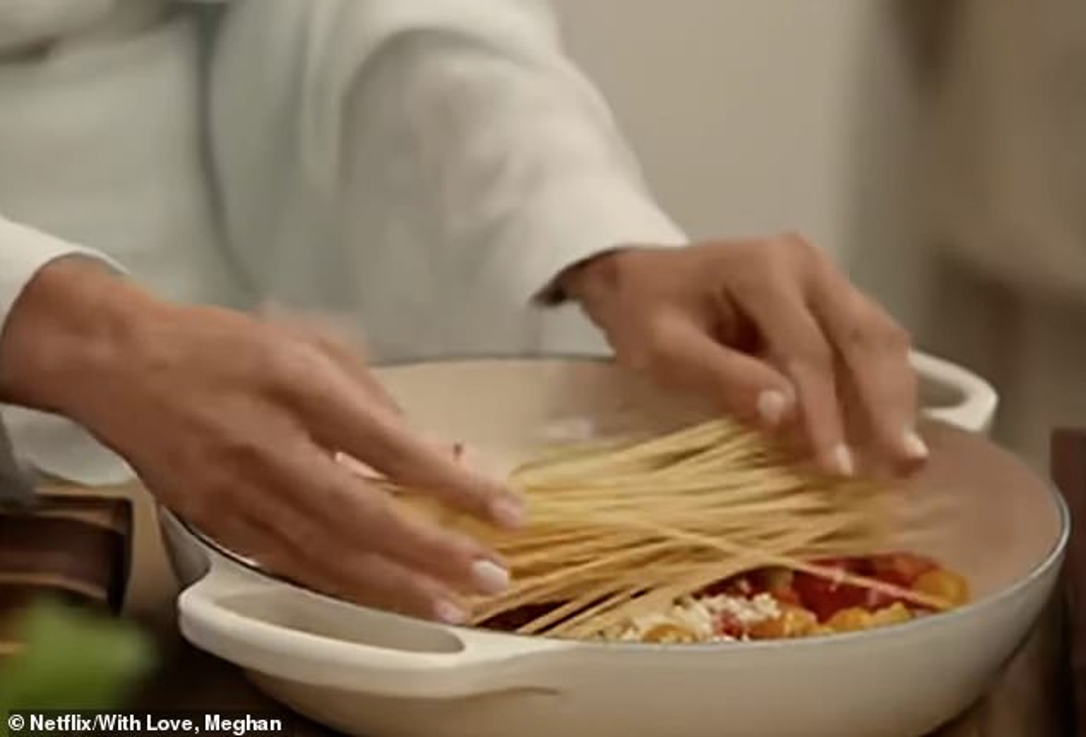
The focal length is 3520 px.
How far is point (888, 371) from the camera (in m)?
1.312
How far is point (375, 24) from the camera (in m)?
1.547
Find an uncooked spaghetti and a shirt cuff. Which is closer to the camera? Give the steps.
Uncooked spaghetti: pixel (680, 533), depth ≈ 123.8 cm
Shirt cuff: pixel (576, 233), depth ≈ 143.7 cm
Compare the depths: 123.8 < 143.7
Answer: uncooked spaghetti
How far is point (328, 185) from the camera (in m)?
1.601
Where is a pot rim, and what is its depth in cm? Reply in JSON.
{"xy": [656, 647], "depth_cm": 110.5}
